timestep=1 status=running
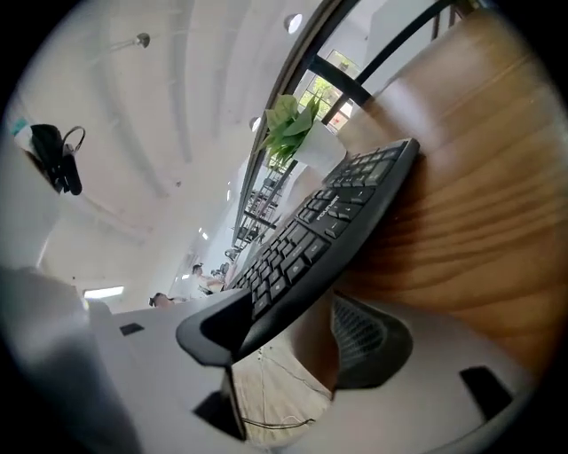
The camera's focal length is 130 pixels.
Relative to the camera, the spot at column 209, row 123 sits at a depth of 2.88 metres.
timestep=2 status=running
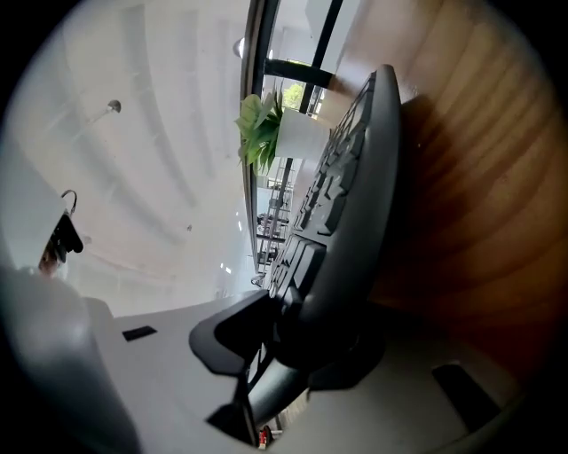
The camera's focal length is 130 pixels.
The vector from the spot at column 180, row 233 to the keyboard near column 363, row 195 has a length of 4.14 metres.
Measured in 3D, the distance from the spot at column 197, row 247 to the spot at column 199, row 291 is 1.33 metres.
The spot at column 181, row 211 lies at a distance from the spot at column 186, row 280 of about 1.88 metres.
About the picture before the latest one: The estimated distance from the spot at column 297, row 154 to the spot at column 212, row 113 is 4.35 metres.
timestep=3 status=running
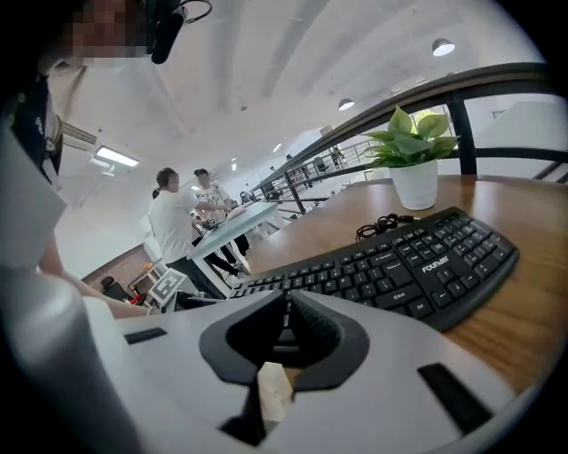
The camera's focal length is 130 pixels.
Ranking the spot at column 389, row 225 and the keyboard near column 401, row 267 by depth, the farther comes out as the spot at column 389, row 225.
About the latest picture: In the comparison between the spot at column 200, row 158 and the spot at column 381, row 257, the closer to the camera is the spot at column 381, row 257.
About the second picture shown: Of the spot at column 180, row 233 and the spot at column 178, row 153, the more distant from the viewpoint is the spot at column 180, row 233.
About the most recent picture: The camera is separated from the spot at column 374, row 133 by 0.21 metres.
